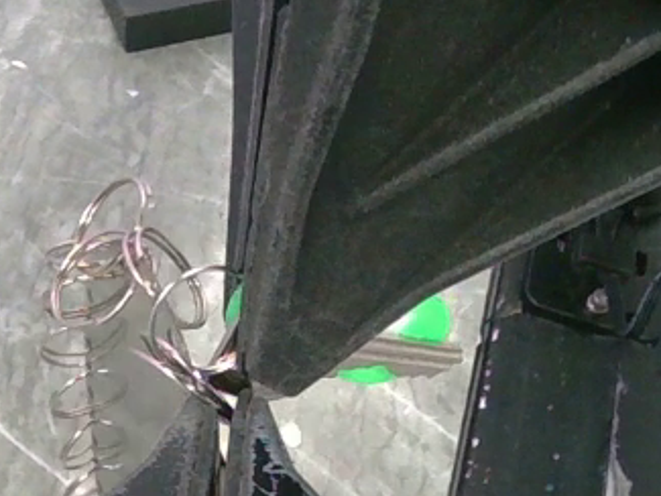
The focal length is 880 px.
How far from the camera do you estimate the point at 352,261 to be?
127mm

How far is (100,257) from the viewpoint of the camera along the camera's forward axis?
16.38 inches

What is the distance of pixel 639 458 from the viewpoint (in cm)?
39.8

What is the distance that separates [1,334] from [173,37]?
20.9 centimetres

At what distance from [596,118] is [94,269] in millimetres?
315

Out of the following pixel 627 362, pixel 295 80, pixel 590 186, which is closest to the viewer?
pixel 295 80

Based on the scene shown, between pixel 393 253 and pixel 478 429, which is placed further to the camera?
pixel 478 429

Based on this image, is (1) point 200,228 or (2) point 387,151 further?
(1) point 200,228

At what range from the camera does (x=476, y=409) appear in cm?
40.3

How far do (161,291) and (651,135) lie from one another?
1.013 feet

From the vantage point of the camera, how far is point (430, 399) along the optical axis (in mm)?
403

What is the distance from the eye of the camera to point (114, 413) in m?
0.368

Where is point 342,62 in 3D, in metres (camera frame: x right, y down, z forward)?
(0.001, -0.020, 0.098)

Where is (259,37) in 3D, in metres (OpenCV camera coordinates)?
(-0.009, -0.027, 0.114)

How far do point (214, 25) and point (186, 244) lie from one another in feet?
0.501

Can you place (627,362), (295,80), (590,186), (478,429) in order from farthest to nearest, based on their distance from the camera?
(627,362) → (478,429) → (590,186) → (295,80)

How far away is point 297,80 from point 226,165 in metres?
0.366

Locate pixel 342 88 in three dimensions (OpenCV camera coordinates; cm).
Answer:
(0.1, -1.8, 10.1)

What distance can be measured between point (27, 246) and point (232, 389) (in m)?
0.309

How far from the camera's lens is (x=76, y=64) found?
492 mm

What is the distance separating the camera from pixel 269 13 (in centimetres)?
11.0

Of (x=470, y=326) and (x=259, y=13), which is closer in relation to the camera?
(x=259, y=13)

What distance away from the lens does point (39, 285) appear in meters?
0.405
